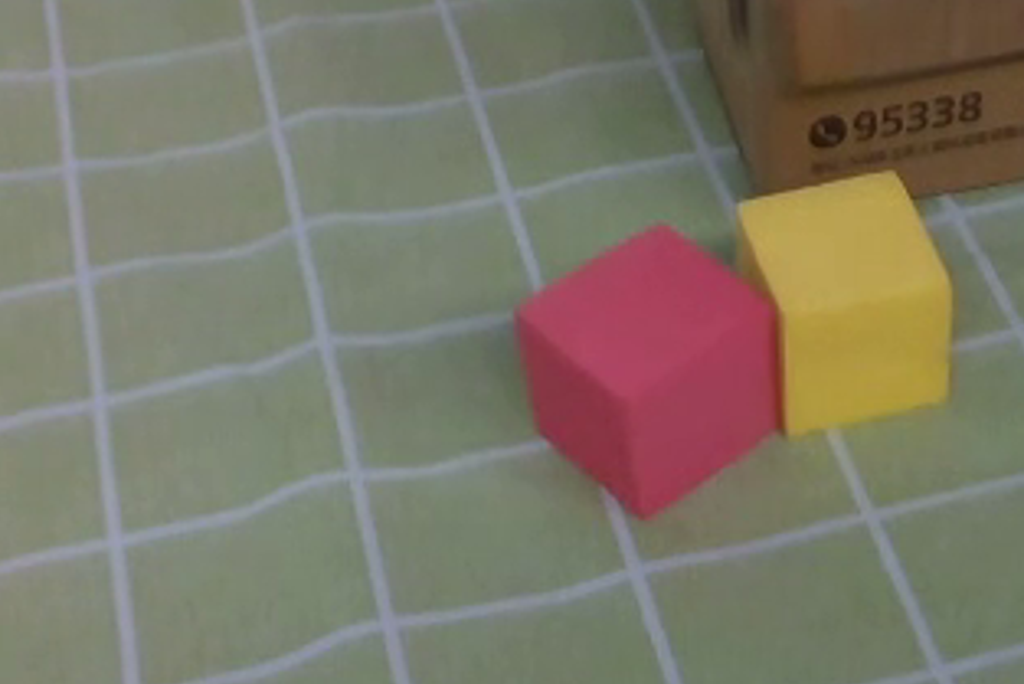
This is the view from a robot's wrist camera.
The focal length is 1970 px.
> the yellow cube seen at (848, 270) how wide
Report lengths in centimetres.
Roughly 4 centimetres.
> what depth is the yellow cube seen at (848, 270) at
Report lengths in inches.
Roughly 16 inches.
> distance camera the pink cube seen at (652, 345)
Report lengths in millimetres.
Roughly 387 millimetres.
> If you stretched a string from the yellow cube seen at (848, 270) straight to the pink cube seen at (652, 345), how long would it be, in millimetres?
Roughly 45 millimetres.
